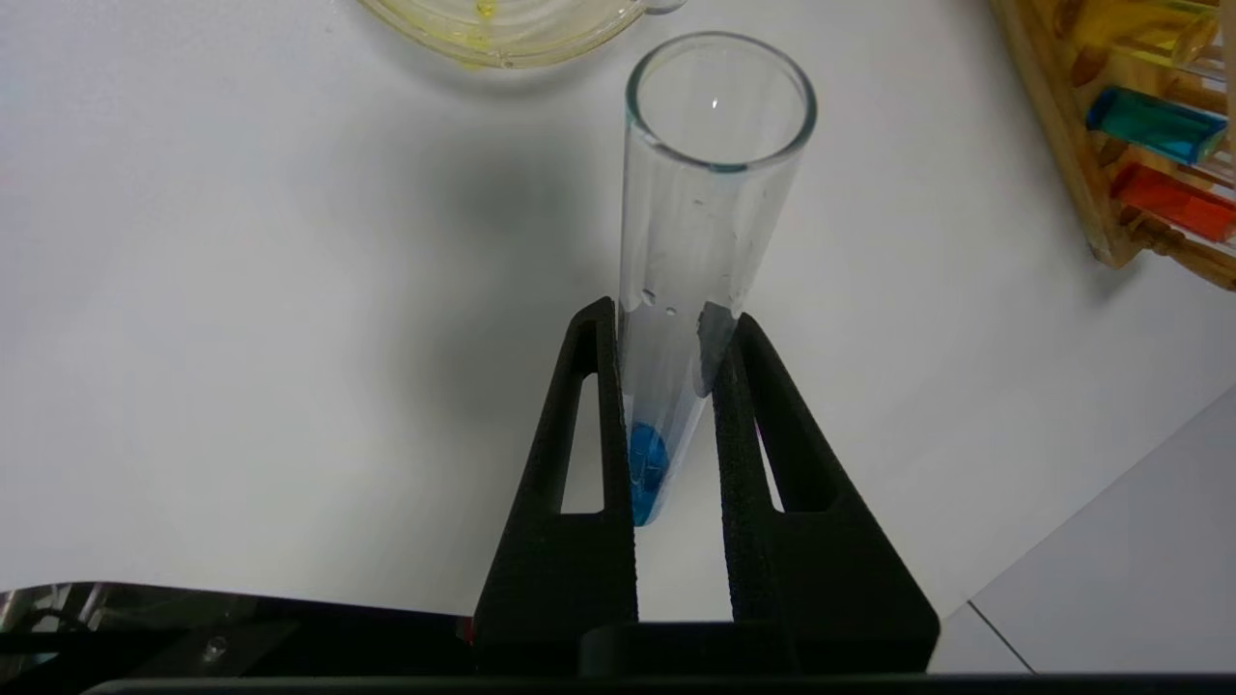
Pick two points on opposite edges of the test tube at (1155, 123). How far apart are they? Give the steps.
True size ≈ 1.9 cm
Edges: (1148, 148), (1163, 101)
Size in the image = sqrt((1163 - 1148)^2 + (148 - 101)^2) = 49 px
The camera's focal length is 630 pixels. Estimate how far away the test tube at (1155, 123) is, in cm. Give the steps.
Distance = focal length * true size / size in the image = 630 * 1.9 / 49 = 24.4 cm
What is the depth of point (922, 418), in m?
0.388
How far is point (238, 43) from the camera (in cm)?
15.1
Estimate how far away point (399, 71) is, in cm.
16.8
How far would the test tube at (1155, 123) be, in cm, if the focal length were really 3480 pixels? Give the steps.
Distance = focal length * true size / size in the image = 3480 * 1.9 / 49 = 134.9 cm
